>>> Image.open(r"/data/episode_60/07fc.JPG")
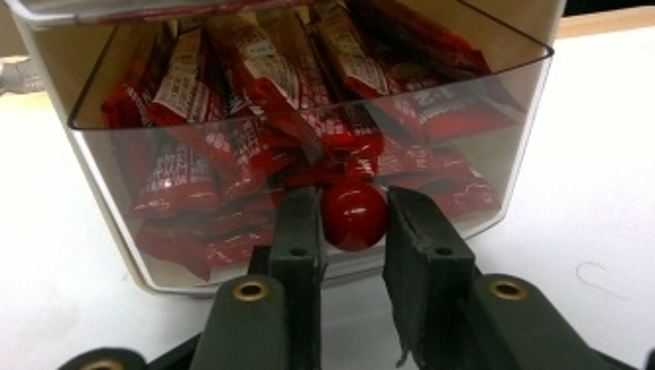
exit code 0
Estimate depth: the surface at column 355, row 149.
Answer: Approximately 0.110 meters
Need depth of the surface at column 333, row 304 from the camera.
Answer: Approximately 0.152 meters
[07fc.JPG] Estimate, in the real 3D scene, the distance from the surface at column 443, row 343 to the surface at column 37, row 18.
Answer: Approximately 0.093 meters
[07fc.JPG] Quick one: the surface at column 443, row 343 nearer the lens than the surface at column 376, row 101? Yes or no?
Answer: Yes
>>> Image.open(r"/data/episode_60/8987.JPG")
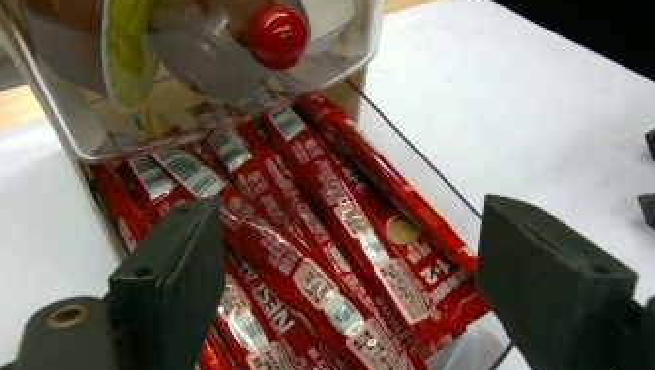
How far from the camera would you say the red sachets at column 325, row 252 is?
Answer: Approximately 0.164 meters
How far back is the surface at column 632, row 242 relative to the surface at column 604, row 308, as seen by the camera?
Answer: Approximately 0.188 meters
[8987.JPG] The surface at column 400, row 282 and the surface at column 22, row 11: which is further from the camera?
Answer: The surface at column 400, row 282
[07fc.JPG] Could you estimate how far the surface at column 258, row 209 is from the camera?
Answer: Approximately 0.124 meters
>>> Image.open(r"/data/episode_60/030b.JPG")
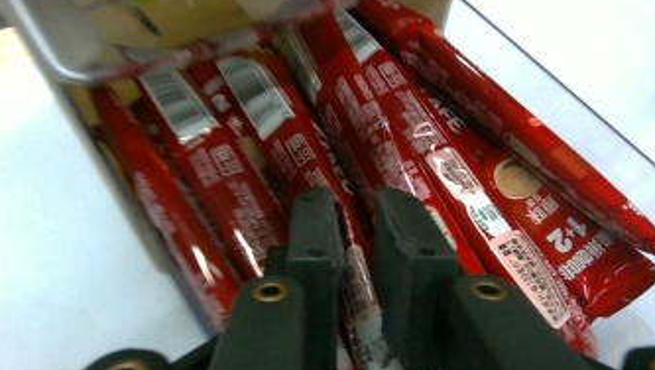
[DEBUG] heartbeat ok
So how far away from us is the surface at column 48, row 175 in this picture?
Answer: Approximately 0.199 meters
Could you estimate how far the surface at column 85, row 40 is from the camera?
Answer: Approximately 0.076 meters
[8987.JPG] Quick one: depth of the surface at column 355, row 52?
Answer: Approximately 0.168 meters
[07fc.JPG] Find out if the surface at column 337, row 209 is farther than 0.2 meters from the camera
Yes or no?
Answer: No
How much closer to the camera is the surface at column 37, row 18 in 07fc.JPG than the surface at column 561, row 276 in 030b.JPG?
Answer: 0.051 meters
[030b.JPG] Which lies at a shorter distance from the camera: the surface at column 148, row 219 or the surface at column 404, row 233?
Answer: The surface at column 404, row 233
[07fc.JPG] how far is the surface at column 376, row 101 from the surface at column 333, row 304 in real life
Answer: Approximately 0.075 meters
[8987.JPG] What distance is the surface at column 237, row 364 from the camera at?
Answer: Approximately 0.135 meters
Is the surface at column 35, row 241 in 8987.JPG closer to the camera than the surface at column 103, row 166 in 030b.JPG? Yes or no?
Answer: No
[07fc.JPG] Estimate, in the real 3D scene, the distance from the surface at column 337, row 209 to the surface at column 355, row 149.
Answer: Approximately 0.023 meters
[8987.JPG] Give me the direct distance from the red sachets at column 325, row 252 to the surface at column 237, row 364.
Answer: Approximately 0.051 meters
